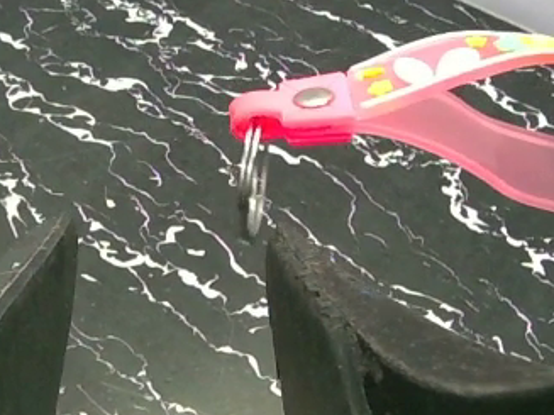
**distance from the point at [39, 187] to the point at [29, 412]? Answer in cm.**
35.8 centimetres

**Tell me the distance from the viewpoint to the point at [417, 229]. Answer in cm.**
46.5 centimetres

**From the camera, how far is the point at [29, 412]? Answer in cm.**
10.1 centimetres

**Does the point at [165, 251] fall at a range of less than 20 centimetres from the camera?**
Nope

**At what distance from the camera does the point at [94, 109] appear? Answer in cm.**
48.9 centimetres

**What distance separates the point at [39, 187] from the camera? Answer in cm.**
43.4 centimetres

**In this picture, how far from the camera is the point at [419, 138]? Answer in cm.**
13.1 centimetres

**I want to know how far the point at [331, 346] is from the camera. Answer in cm.**
8.9 centimetres

